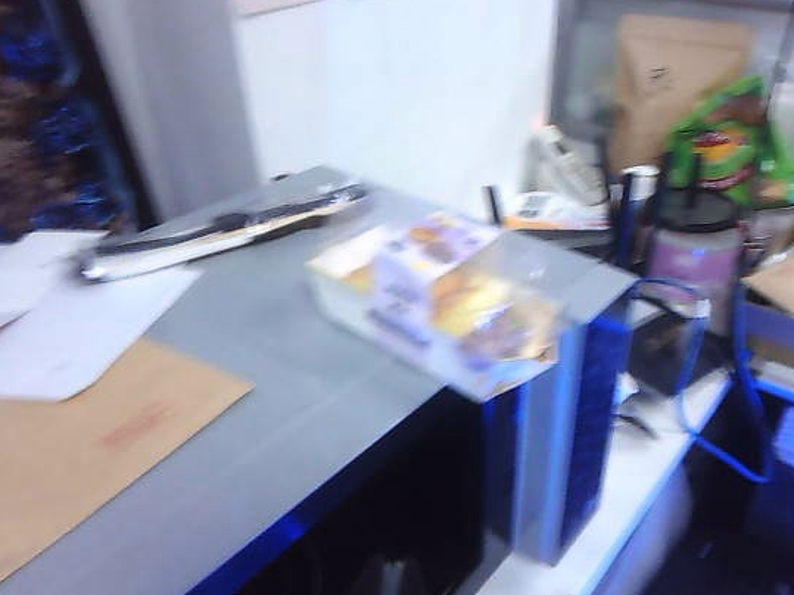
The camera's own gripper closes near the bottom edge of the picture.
<question>Sideways distance, fingertips to the brown envelope at x=53, y=460?
[A] left by 0.18 meters
[B] right by 0.18 meters</question>
<answer>A</answer>
<question>0.2 meters forward along the gripper axis — would that still leave it short of the brown envelope at x=53, y=460?
[A] Yes
[B] No</question>
<answer>B</answer>
